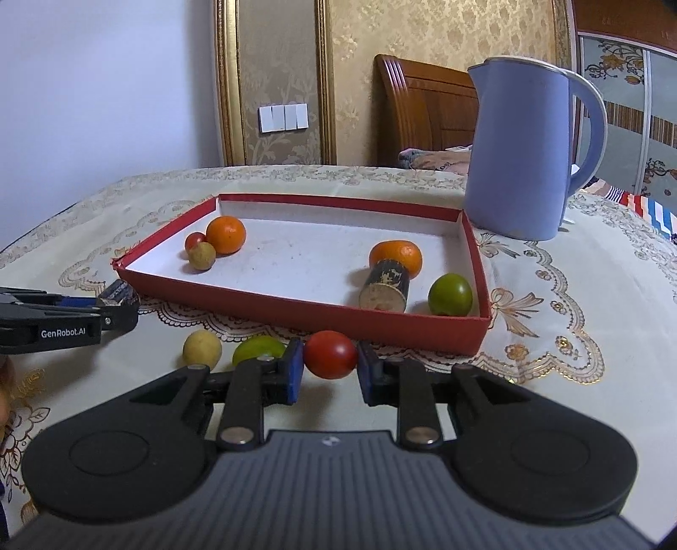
Please identify which of the point at (117, 281) and the point at (404, 20) is nearest the camera.
the point at (117, 281)
Camera-wise, the point at (358, 503) or the point at (384, 416), which is closer?
the point at (358, 503)
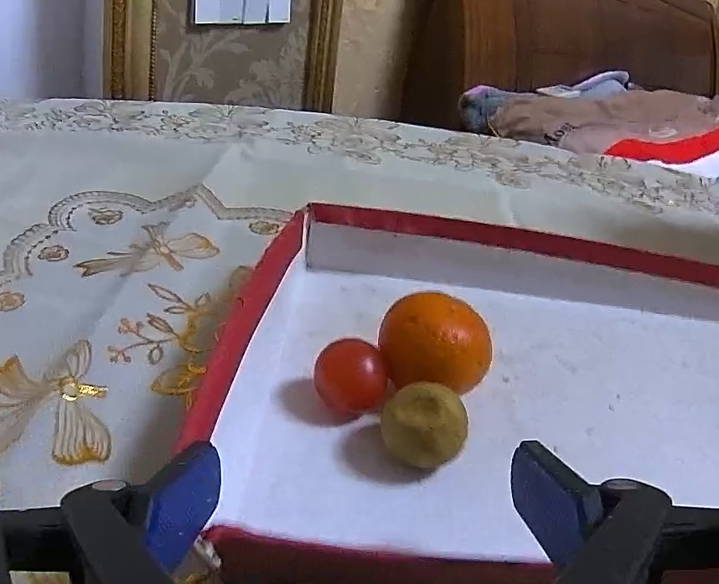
Please identify which of the point at (108, 126) and the point at (565, 347) is nearest the camera.
the point at (565, 347)
Camera-wise, the point at (296, 11) or the point at (349, 356), which is closer?
the point at (349, 356)
